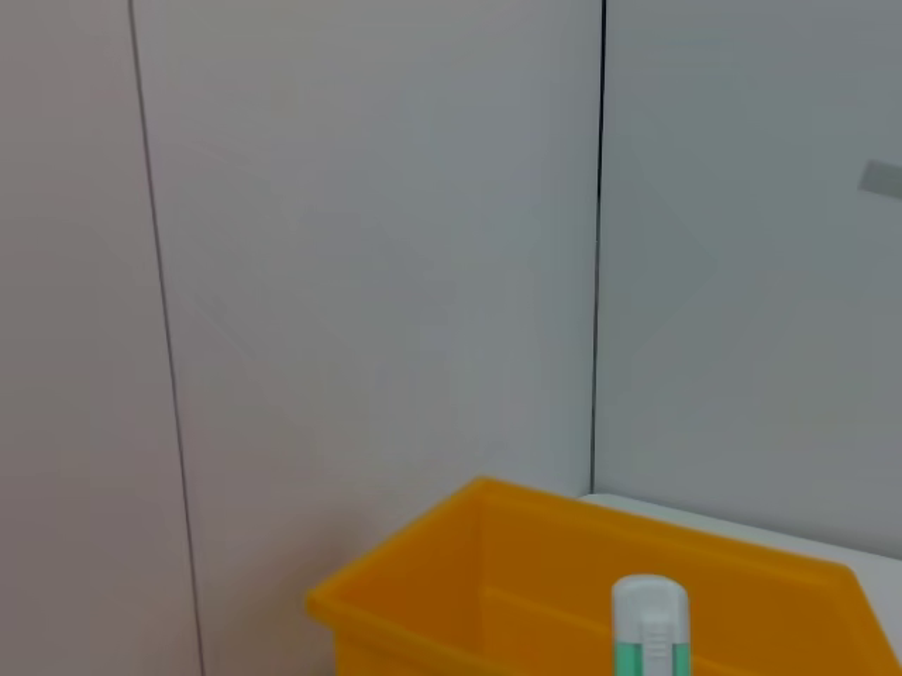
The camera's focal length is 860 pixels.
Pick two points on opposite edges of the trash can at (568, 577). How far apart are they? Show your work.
Physical size: about 21.8 cm
Edges: (330, 577), (856, 577)
Size in pixels = 856 - 330 = 526 px
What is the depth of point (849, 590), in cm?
35.5
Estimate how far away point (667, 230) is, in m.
0.642
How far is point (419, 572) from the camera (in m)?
0.406
